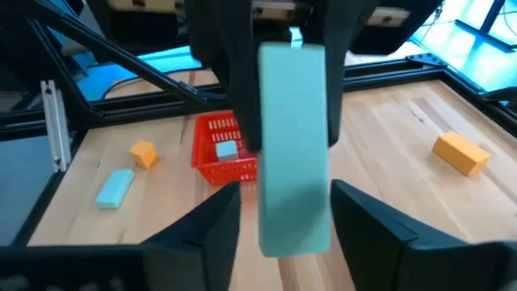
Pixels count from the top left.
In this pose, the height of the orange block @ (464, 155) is 3 centimetres.
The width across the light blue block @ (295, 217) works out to 3 centimetres.
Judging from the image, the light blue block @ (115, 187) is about 6 centimetres long.
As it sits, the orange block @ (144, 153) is 3 centimetres tall.
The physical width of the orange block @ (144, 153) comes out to 4 centimetres.
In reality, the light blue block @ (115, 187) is 3 centimetres wide.
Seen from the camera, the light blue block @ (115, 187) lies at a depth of 38 centimetres.
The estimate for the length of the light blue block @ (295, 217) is 9 centimetres.
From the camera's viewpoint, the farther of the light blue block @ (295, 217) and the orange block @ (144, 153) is the orange block.
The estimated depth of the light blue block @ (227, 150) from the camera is 40 centimetres.
